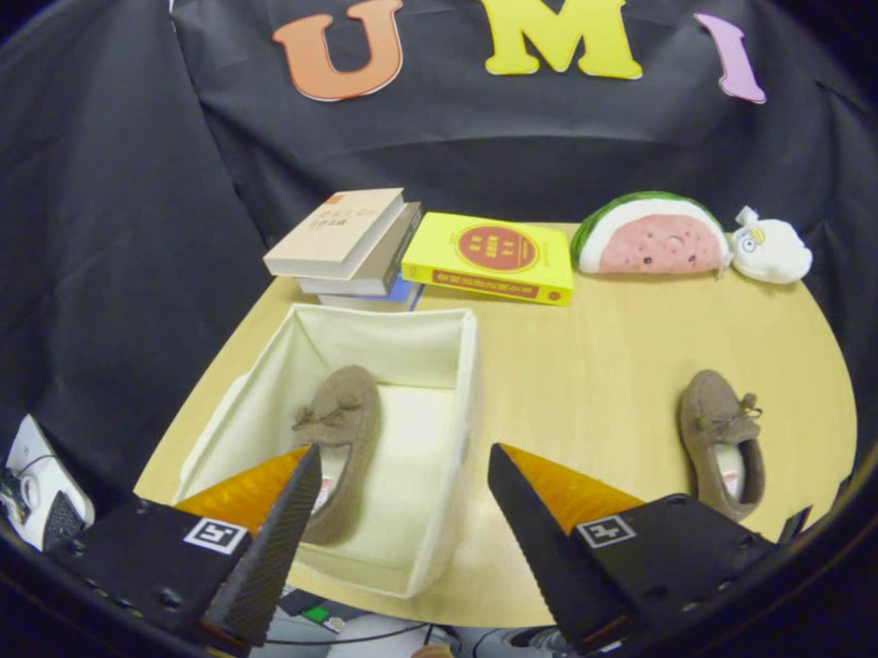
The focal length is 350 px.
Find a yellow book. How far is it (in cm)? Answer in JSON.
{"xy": [492, 256], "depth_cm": 53.7}
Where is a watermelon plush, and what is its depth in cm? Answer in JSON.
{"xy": [649, 237], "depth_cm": 45.6}
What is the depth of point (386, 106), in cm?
69.7
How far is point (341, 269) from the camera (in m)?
0.51
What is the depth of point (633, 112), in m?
0.55
